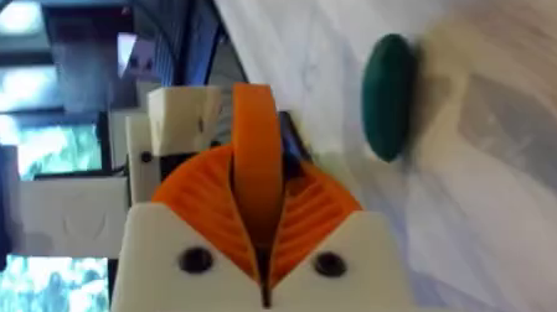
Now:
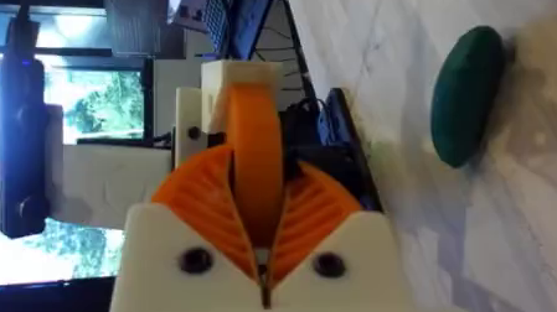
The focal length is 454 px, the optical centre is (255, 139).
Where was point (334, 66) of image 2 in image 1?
[279, 91]
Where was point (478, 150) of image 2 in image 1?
[406, 144]
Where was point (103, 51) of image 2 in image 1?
[54, 109]
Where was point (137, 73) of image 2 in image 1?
[92, 127]
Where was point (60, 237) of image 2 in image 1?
[19, 305]
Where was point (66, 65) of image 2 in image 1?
[17, 124]
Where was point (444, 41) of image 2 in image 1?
[364, 52]
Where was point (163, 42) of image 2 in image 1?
[115, 94]
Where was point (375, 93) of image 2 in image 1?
[316, 110]
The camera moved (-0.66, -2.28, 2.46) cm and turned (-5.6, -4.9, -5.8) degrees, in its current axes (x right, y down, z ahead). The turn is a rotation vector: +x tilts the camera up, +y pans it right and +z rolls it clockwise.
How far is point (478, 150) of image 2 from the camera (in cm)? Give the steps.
Match in image 1: (406, 144)
Lens distortion: small
Without the rotation = (406, 144) rotated by (5.6, 4.9, 5.8) degrees = (452, 117)
Parallax in y = 117 - 150 = -33 px
Pixels from centre = 117 - 139 = -22 px
Depth = (focal length · move down - pixels from centre · move ahead) / parallax = (454 · (-2.28) - (-22) · 2.46) / (-33) = (-1035.12 - (-54.12)) / (-33) = -981 / (-33) = 29.7 cm
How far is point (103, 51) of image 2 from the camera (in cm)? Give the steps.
Match in image 1: (54, 109)
Lens distortion: small
Without the rotation = (54, 109) rotated by (5.6, 4.9, 5.8) degrees = (103, 48)
Parallax in y = 48 - 51 = -3 px, too small to triangulate
Depth ≈ 302.0 cm
